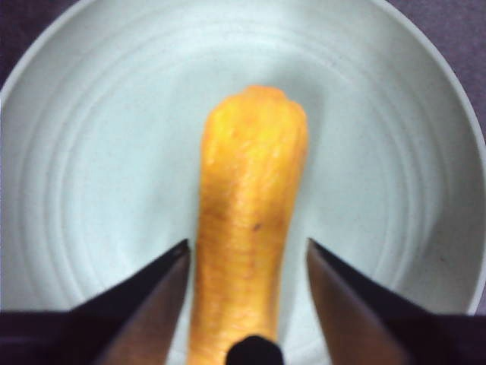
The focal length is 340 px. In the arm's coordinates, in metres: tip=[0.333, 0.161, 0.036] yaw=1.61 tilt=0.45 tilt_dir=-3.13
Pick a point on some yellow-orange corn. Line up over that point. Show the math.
Yellow-orange corn: at (250, 206)
Spot straight below the gripper: (248, 247)
Gap right in the image: about 0.001 m
Gap up in the image: about 0.016 m
Image right, in the arm's axes = (cos(yaw), sin(yaw)) = (cos(1.61), sin(1.61)) = (-0.039, 0.999)
Image up, in the arm's axes = (-sin(yaw), cos(yaw)) = (-0.999, -0.039)
Move = gap right * image right + gap up * image up = 0.001 * (-0.039, 0.999) + 0.016 * (-0.999, -0.039) = (-0.016, 0.000) m
Target = tip + move = (0.333, 0.161) + (-0.016, 0.000) = (0.317, 0.161) m
Distance to move = sqrt((-0.016)^2 + 0.000^2) = 0.016 m
Lined up before the move (within 0.02 m)? 0.016 < 0.02, so yes
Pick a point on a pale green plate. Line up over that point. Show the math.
Pale green plate: at (99, 152)
Spot straight below the gripper: (248, 247)
Gap right in the image: about -0.066 m
Gap up in the image: about 0.040 m
Image right, in the arm's axes = (cos(yaw), sin(yaw)) = (cos(1.61), sin(1.61)) = (-0.039, 0.999)
Image up, in the arm's axes = (-sin(yaw), cos(yaw)) = (-0.999, -0.039)
Move = gap right * image right + gap up * image up = -0.066 * (-0.039, 0.999) + 0.040 * (-0.999, -0.039) = (-0.037, -0.067) m
Target = tip + move = (0.333, 0.161) + (-0.037, -0.067) = (0.296, 0.094) m
Distance to move = sqrt((-0.037)^2 + (-0.067)^2) = 0.077 m
Lined up before the move (within 0.02 m)? 0.077 >= 0.02, so no
